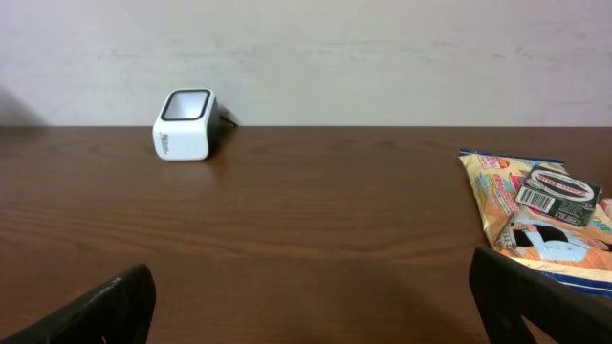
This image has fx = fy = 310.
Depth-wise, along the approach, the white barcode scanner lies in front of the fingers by 39.5 centimetres.
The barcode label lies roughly 33.0 centimetres from the fingertips.
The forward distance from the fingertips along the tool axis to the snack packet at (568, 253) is 15.0 centimetres.
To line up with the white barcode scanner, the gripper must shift left.
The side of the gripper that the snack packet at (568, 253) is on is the right.
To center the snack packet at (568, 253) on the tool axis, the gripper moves 23.7 centimetres to the right and 11.1 centimetres down.
